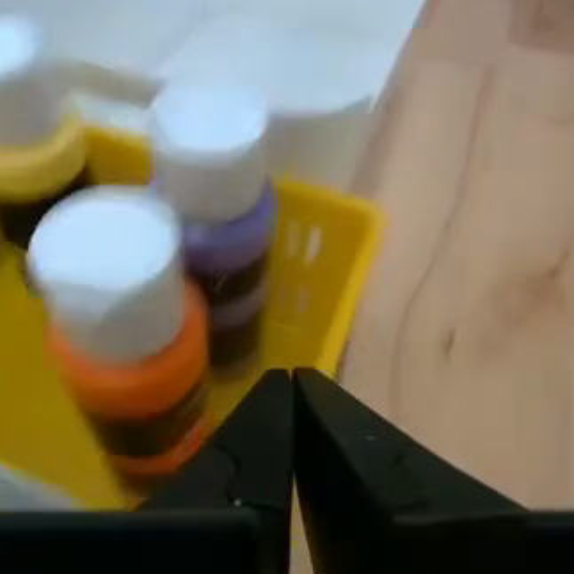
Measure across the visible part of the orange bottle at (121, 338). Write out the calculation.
Real size ~ 3.2 cm
Endpoints: (53, 360), (207, 312)
Apparent size = sqrt((207 - 53)**2 + (360 - 312)**2) = 161 px
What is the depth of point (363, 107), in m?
0.171
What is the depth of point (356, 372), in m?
0.203
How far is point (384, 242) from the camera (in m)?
0.241
